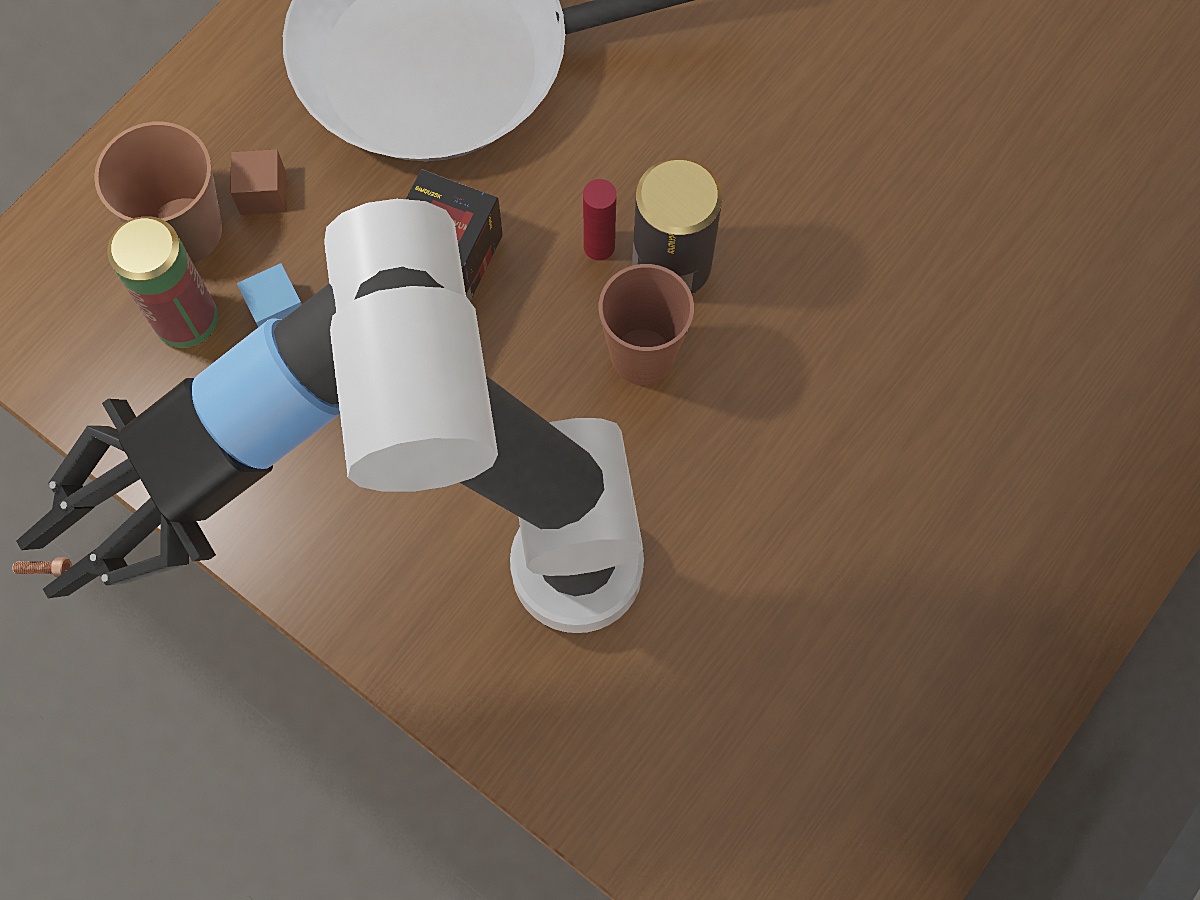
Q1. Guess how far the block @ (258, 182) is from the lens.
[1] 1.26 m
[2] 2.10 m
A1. 1

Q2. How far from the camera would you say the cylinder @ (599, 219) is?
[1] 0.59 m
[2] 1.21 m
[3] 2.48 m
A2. 2

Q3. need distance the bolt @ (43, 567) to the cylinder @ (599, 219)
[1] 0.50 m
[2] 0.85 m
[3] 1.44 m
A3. 1

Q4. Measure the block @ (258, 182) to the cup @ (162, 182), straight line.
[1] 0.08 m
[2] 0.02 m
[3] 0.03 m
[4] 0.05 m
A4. 1

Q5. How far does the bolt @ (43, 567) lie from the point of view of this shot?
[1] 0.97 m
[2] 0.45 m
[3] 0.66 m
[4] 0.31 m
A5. 1

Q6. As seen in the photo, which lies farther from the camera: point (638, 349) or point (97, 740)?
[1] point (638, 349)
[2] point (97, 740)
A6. 2

